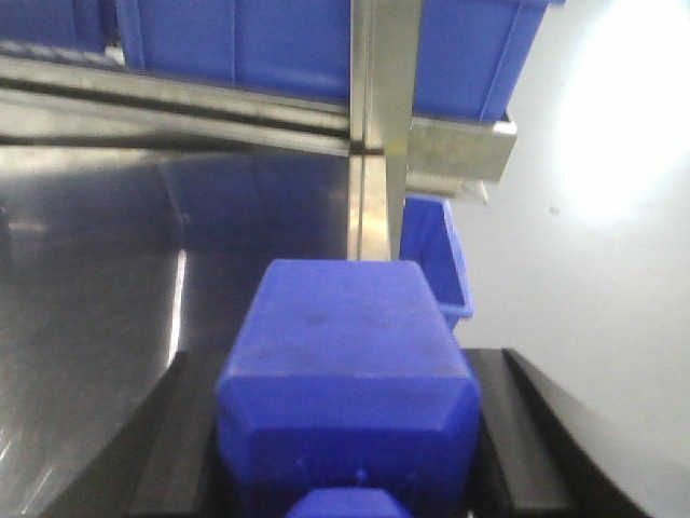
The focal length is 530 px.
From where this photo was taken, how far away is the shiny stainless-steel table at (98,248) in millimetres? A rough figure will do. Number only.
444
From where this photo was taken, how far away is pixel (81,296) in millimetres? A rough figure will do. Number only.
399
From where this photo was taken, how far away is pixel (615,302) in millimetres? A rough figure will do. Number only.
1370
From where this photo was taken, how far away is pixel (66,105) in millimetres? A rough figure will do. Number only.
572
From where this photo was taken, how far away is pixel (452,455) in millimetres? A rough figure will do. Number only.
79
